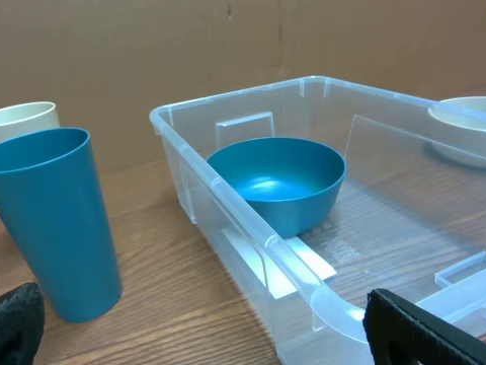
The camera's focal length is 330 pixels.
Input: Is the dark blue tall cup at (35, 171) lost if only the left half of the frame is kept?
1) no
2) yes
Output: 1
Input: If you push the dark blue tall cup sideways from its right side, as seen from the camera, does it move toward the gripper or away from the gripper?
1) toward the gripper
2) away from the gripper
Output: 2
